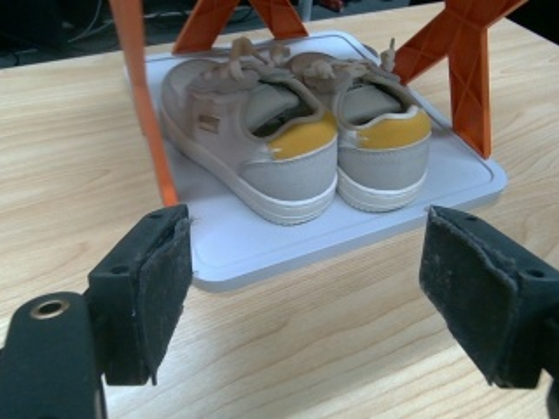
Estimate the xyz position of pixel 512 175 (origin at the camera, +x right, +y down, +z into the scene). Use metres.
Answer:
(0.183, -0.027, 0.300)

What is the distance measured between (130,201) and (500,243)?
0.229 meters

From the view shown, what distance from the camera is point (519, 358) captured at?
0.231ft

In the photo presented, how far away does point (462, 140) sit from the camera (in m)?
0.304

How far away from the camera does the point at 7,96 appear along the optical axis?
0.319m

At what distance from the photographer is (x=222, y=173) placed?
0.246 m

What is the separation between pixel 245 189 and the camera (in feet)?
0.766

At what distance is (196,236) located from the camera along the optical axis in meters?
0.228

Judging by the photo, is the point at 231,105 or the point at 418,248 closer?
the point at 231,105

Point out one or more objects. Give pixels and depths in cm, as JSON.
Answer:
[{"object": "orange strut", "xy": [145, 114], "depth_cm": 19.6}]

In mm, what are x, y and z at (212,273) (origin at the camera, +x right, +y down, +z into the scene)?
(-38, 36, 211)

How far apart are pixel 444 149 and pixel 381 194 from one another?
9.8cm

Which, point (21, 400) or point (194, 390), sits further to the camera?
point (194, 390)

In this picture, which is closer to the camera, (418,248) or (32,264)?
(32,264)

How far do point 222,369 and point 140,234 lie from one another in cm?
13.2

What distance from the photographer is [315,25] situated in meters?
0.452

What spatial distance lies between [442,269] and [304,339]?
0.418 ft

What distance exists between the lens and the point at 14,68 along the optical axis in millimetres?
348
